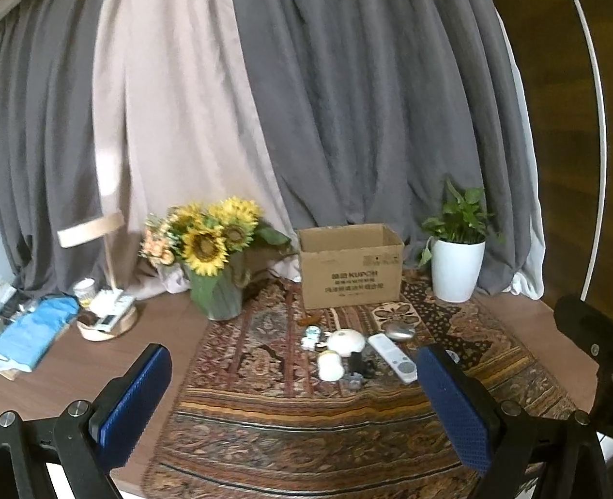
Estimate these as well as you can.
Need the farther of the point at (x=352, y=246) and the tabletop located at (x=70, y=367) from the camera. the point at (x=352, y=246)
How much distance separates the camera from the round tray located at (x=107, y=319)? ~57.0 cm
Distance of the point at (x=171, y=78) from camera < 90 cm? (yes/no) yes
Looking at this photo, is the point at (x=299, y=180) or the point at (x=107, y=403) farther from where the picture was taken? the point at (x=299, y=180)
